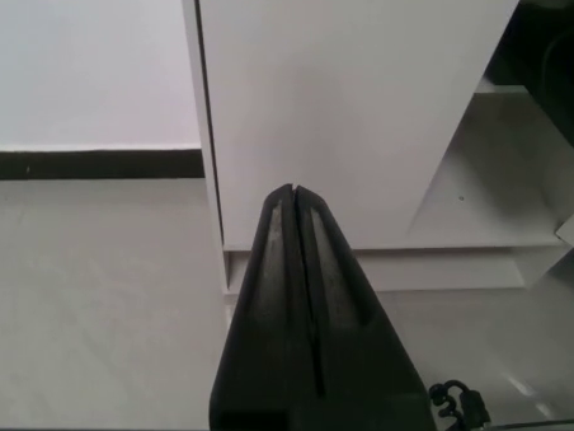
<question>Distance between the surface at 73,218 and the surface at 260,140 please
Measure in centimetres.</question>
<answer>42.7 cm</answer>
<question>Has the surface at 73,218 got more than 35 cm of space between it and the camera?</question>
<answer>Yes</answer>
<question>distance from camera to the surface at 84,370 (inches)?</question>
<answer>19.8 in</answer>
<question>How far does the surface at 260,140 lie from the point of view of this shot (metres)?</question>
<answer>0.357 m</answer>
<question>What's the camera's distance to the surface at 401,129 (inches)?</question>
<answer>14.3 in</answer>
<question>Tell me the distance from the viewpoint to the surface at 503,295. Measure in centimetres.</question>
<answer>61.7 cm</answer>
